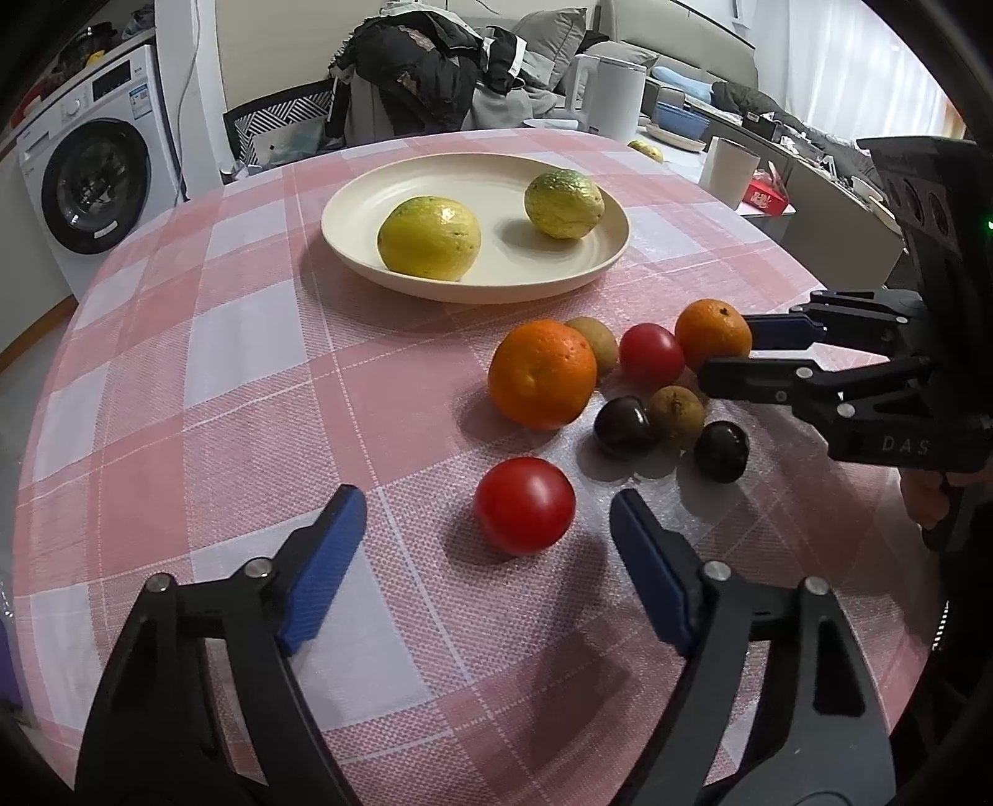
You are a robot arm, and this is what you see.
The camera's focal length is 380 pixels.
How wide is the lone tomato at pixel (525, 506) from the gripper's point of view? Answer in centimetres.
Just about 3.0 centimetres.

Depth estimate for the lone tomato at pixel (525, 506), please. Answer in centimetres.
About 10.5 centimetres from the camera.

